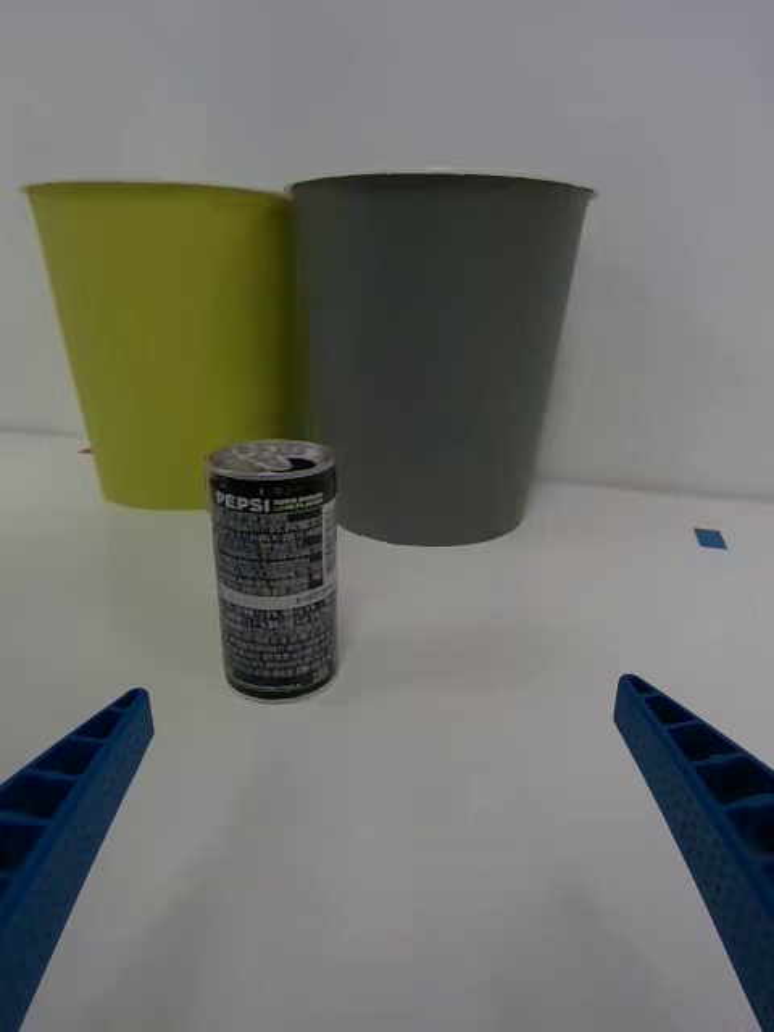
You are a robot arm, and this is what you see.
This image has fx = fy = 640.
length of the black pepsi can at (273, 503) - 0.111 metres
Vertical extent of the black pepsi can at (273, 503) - 0.104 metres
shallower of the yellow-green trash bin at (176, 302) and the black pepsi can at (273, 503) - the black pepsi can
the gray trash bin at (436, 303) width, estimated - 0.163 metres
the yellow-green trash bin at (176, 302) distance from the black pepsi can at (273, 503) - 0.256 metres
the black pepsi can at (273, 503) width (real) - 0.049 metres
